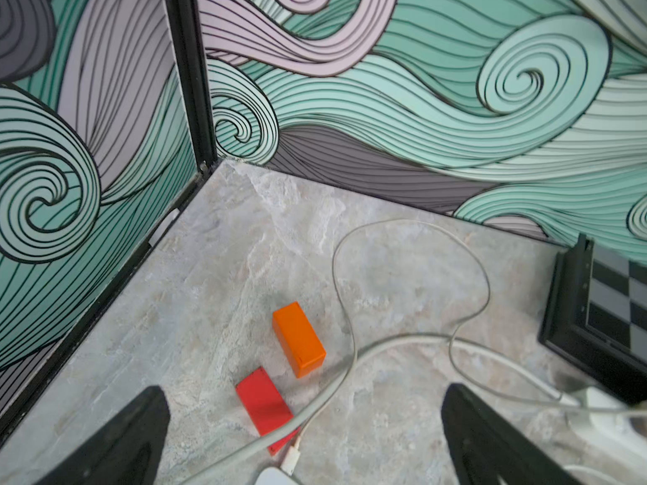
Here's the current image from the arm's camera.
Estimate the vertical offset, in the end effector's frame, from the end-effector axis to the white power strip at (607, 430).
It's 19 cm down in the gripper's frame.
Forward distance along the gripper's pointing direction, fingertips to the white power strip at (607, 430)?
About 10 cm, forward only.
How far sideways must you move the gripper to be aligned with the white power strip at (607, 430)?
From here, 29 cm to the right.
